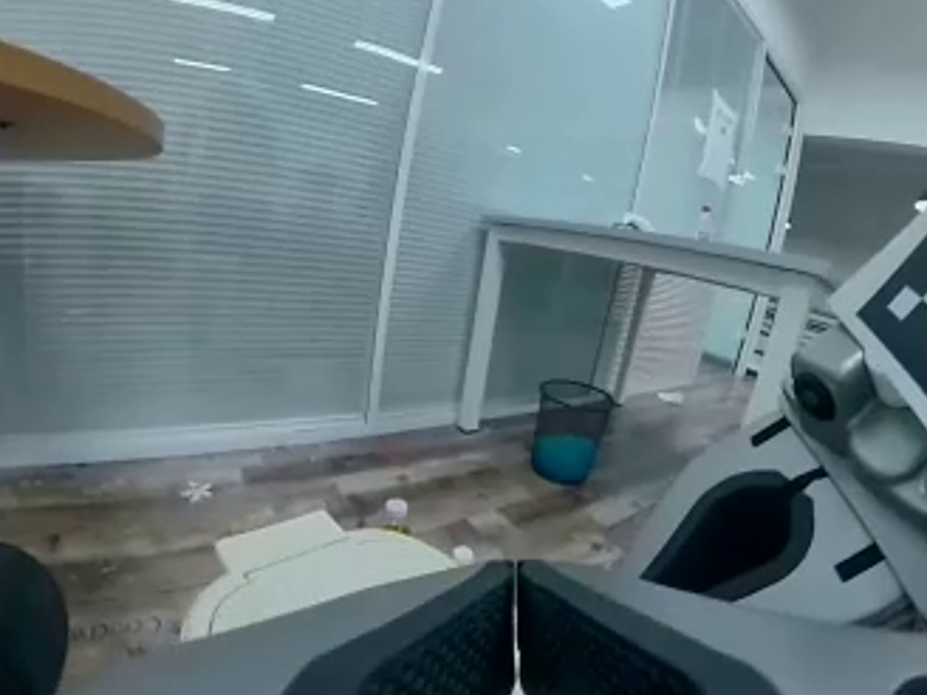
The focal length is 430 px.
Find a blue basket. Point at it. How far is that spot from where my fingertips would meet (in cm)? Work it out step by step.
Where the fingertips would meet: at (544, 558), depth ≈ 11.0 cm
Blue basket: at (572, 433), depth ≈ 126.5 cm
Forward = object depth - fingertip depth = 126.5 - 11.0 = 115.5 cm
Right of the fingertips ≈ 16.3 cm
Down from the fingertips ≈ 16.2 cm
Total distance = √(forward² + right² + down²) = √(115.5² + 16.3² + 16.2²) = 117.8 cm
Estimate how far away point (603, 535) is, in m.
1.046
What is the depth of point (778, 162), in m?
2.820
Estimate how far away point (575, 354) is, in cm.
183.0
